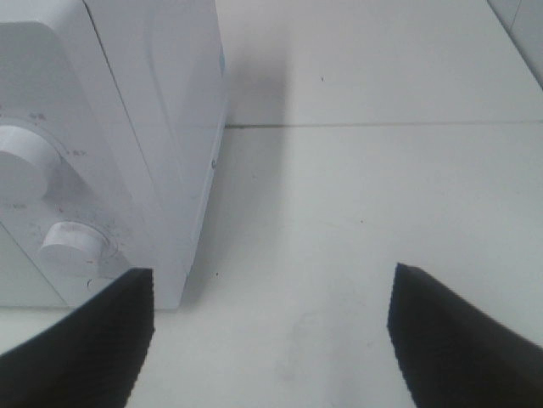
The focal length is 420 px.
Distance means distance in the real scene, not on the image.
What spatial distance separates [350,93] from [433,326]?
1.615 feet

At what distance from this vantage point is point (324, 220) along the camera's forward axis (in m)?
0.419

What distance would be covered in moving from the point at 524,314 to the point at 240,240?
0.248 meters

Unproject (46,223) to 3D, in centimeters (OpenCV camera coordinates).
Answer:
(-14.2, 2.3, 27.0)

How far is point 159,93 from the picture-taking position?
0.294 metres

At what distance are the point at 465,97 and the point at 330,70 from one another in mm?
180

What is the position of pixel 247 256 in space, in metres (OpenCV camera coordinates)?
(-0.022, 0.064, 0.395)

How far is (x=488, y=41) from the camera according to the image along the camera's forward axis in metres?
0.623

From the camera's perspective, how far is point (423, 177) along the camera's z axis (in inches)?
17.81

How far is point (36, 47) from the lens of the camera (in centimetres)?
18.3

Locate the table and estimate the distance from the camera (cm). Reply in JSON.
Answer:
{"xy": [381, 127], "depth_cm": 51.0}

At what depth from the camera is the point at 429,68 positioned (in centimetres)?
58.6

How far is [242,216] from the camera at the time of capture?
42.8cm

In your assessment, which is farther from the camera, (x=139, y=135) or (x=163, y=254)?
(x=163, y=254)

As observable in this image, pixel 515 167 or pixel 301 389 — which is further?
pixel 515 167

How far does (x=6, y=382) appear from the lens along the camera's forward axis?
0.215 feet

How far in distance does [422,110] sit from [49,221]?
0.431 meters

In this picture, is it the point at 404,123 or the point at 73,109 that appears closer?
the point at 73,109
